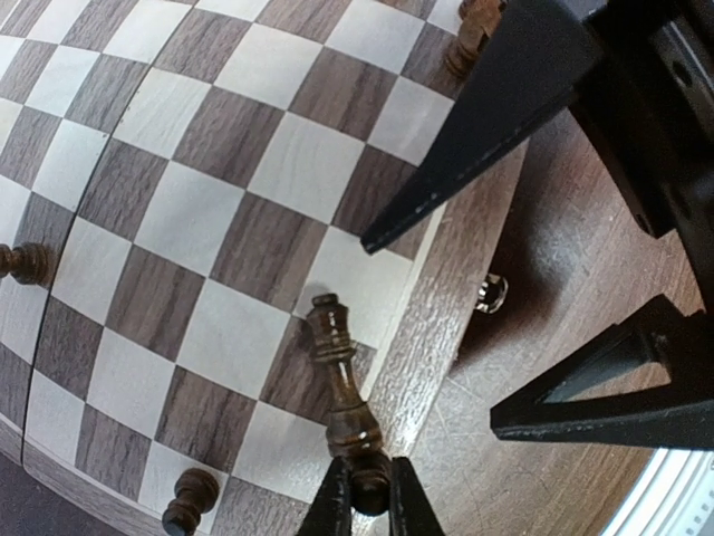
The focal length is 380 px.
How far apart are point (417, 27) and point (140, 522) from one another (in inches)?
8.69

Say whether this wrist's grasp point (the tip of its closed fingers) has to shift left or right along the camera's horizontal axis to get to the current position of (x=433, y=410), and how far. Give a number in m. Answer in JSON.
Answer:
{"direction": "right", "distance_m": 0.026}

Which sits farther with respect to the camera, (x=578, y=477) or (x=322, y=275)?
(x=578, y=477)

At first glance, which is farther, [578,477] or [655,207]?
[578,477]

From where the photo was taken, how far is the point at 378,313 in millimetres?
120

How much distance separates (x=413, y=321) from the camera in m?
0.122

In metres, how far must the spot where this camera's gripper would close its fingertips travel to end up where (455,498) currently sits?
0.081

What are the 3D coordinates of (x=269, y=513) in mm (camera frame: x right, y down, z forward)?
(-35, 84, 113)

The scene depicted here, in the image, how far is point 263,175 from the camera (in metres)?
0.116

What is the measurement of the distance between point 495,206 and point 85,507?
0.199 meters

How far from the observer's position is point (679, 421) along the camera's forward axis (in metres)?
0.068

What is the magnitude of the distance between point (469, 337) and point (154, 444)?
0.128 meters

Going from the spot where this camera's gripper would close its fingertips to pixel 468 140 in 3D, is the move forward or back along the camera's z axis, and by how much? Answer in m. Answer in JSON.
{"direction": "back", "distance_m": 0.022}

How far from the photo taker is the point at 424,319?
0.401ft

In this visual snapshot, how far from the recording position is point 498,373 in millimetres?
150

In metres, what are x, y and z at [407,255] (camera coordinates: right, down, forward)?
(0.013, -0.008, 0.122)

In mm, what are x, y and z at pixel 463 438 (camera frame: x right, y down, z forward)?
(41, 68, 148)

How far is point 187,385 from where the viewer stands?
0.364ft

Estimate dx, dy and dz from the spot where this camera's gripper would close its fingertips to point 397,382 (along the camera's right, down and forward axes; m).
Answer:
(0.009, -0.019, 0.028)

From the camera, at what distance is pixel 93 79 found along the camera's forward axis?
4.20 inches

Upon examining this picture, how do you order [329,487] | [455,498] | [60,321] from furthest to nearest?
[455,498], [60,321], [329,487]

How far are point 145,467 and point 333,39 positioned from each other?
0.558ft

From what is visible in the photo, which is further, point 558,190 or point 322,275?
point 558,190

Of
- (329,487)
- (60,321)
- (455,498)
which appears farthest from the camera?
(455,498)

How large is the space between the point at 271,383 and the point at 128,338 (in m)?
0.052

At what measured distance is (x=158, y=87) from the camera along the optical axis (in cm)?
11.0

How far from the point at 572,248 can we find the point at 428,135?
0.291 ft
